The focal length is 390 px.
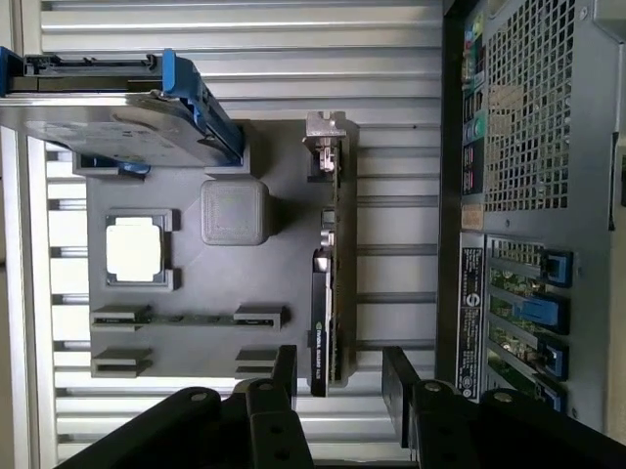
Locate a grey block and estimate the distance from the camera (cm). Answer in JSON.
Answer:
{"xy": [236, 209], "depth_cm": 16.8}

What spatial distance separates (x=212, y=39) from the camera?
308 mm

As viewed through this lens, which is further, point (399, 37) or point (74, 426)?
point (74, 426)

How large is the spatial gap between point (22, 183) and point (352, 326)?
29.5cm

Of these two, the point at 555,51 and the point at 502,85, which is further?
the point at 502,85

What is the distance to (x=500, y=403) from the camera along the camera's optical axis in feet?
0.339

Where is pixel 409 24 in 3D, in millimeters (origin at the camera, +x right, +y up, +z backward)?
(76, 169, -304)

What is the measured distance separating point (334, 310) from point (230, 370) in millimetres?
128

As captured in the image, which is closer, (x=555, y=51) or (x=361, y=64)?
(x=555, y=51)

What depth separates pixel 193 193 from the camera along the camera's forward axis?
306 millimetres

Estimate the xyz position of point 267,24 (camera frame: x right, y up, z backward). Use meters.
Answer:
(-0.037, 0.171, -0.306)

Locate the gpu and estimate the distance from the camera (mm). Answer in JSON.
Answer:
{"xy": [328, 265], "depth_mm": 235}

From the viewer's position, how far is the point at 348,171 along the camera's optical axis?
304 millimetres

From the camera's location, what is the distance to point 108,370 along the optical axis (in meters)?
0.291

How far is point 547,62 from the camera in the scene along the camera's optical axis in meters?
0.181

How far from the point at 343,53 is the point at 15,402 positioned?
0.400 metres

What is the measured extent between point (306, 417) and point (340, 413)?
0.029 meters

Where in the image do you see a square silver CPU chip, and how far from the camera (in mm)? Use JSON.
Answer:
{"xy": [133, 249], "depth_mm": 294}

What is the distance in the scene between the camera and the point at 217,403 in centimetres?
10.3

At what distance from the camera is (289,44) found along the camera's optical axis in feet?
1.006
